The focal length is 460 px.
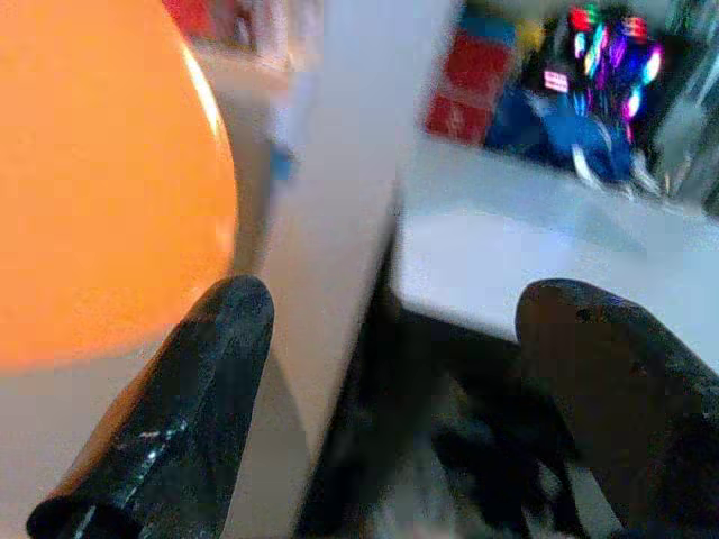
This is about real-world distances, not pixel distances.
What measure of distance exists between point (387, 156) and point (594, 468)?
324mm

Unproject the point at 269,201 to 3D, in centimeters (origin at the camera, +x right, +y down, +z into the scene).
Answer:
(-8.1, -5.5, 39.4)

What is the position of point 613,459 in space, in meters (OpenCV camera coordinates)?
(0.041, 0.032, 0.074)

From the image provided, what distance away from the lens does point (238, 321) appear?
0.255 ft

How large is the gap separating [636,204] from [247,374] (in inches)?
35.54

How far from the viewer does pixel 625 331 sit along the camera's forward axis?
7.3 cm

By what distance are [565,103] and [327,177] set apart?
31.39 inches

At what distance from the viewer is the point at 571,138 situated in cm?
96.7

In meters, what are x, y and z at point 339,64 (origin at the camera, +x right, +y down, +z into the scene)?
(-0.017, -0.154, 0.349)

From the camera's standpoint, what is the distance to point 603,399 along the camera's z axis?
7.6cm

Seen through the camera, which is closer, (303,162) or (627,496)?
(627,496)

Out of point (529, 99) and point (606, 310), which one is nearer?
point (606, 310)

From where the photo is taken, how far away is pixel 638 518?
0.07 m

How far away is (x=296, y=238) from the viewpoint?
411mm

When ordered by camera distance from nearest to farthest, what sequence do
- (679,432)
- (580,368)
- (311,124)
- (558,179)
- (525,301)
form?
(679,432) < (580,368) < (525,301) < (311,124) < (558,179)

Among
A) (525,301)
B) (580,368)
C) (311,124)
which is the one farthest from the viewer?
(311,124)

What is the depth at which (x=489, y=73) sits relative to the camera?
867 mm

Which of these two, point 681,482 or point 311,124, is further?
point 311,124

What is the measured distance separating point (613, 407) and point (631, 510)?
0.01 meters

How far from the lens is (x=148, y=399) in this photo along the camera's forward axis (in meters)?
0.06

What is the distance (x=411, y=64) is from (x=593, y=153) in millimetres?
811

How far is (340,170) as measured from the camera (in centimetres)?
38.5

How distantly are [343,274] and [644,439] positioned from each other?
370mm
